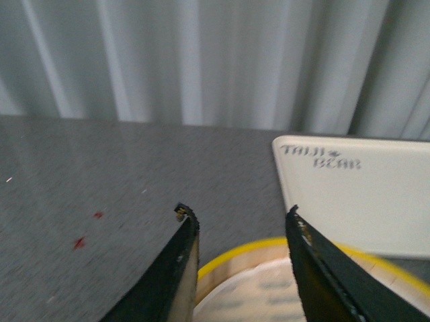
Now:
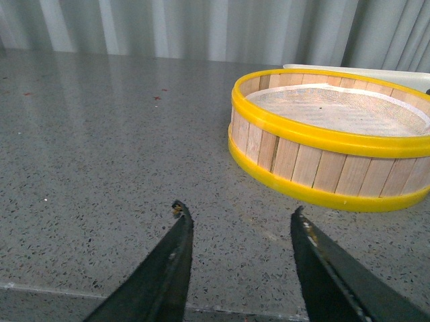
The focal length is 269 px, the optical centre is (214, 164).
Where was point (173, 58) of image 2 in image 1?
[138, 123]
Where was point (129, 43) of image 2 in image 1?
[85, 104]
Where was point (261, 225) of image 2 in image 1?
out of view
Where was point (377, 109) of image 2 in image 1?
out of view
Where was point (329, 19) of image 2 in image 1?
[333, 78]
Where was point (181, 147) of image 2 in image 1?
out of view
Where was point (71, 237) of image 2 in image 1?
out of view
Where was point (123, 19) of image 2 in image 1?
[75, 77]
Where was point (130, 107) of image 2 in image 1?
[26, 274]
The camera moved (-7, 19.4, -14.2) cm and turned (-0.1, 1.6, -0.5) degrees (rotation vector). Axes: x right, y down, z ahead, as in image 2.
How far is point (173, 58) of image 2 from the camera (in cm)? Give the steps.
Same point in image 1: (138, 123)
Lens distortion: small
With the camera's turn undone = (138, 123) rotated by (0.1, -1.6, 0.5) degrees = (130, 121)
Disparity in y = 121 − 58 = 63 px
Pixels from centre = 121 − 164 = -43 px
Depth = (focal length × move down − pixels from centre × move ahead) ÷ disparity = (269 × 19.4 − (-43) × (-14.2)) ÷ 63 = (5218.6 − 610.6) ÷ 63 = 4608 ÷ 63 = 73.1 cm
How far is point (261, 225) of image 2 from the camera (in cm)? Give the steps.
Same point in image 1: out of view, so can't triangulate
Depth by eye ≈ 20.6 cm
